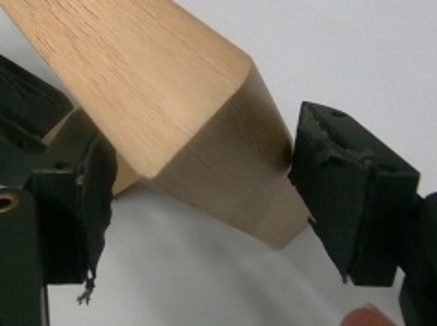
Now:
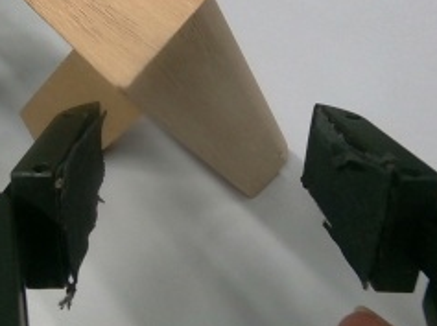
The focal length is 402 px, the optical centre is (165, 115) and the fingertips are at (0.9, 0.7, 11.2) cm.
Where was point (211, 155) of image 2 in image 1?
[239, 221]
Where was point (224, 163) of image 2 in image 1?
[252, 224]
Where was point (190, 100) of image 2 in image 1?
[222, 177]
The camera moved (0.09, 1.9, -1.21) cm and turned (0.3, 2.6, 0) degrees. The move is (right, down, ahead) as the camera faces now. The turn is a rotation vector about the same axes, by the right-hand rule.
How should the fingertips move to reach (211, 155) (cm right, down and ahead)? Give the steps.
In image 1: (239, 221)
Lens distortion: small
With the camera's turn undone = (239, 221) rotated by (-0.3, -2.6, 0) degrees = (220, 222)
Disparity in y = 222 - 155 = 67 px
Pixels from centre = 222 - 115 = 107 px
Depth = (focal length × move down - pixels from centre × move ahead) / disparity = (402 × 1.9 - 107 × (-1.21)) / 67 = (763.8 - (-129.47)) / 67 = 893.27 / 67 = 13.3 cm
Right of the camera = (x - centre x) × depth / focal length = (211 - 165) × 13.3 / 402 = 1.5 cm
Down from the camera = (y - centre y) × depth / focal length = (155 - 115) × 13.3 / 402 = 1.3 cm
Offset = (right, down, depth) - fingertips = (1.5, 1.3, 13.3) - (0.9, 0.7, 11.2) = (0.6, 0.6, 2.1) cm
If I closed now, would that point be between the fingertips? no
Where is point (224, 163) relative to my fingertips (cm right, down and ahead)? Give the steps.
In image 1: (252, 224)
Lens distortion: small
With the camera's turn undone = (252, 224) rotated by (-0.3, -2.6, 0) degrees = (233, 225)
Disparity in y = 225 - 163 = 62 px
Pixels from centre = 225 - 115 = 110 px
Depth = (focal length × move down - pixels from centre × move ahead) / disparity = (402 × 1.9 - 110 × (-1.21)) / 62 = (763.8 - (-133.1)) / 62 = 896.9 / 62 = 14.5 cm
Right of the camera = (x - centre x) × depth / focal length = (224 - 165) × 14.5 / 402 = 2.1 cm
Down from the camera = (y - centre y) × depth / focal length = (163 - 115) × 14.5 / 402 = 1.7 cm
Offset = (right, down, depth) - fingertips = (2.1, 1.7, 14.5) - (0.9, 0.7, 11.2) = (1.2, 1.0, 3.3) cm
If I closed now, would that point be between the fingertips? no
